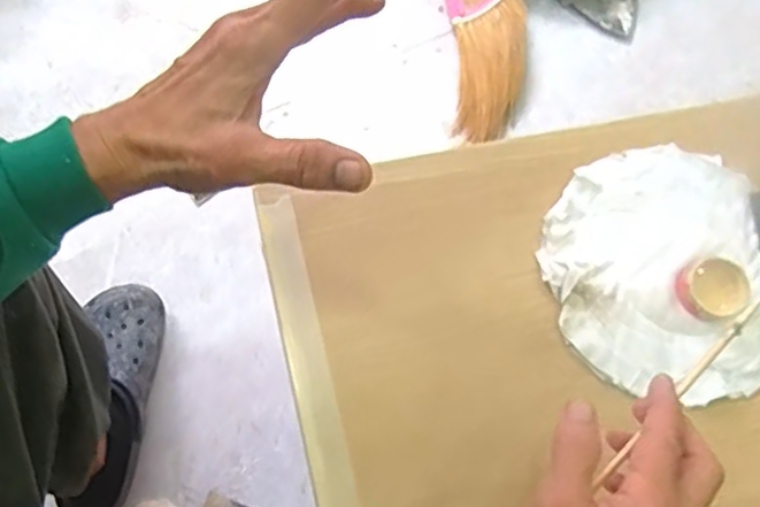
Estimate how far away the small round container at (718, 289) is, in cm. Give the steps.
Edges: (673, 289), (751, 290)
Physical size ≈ 5.2 cm
Size in pixels = √((751 − 673)² + (290 − 289)²) = 78 px
Focal length ≈ 720 px
Distance from the camera = focal length × physical size / size in pixels = 720 × 5.2 / 78 = 48.0 cm
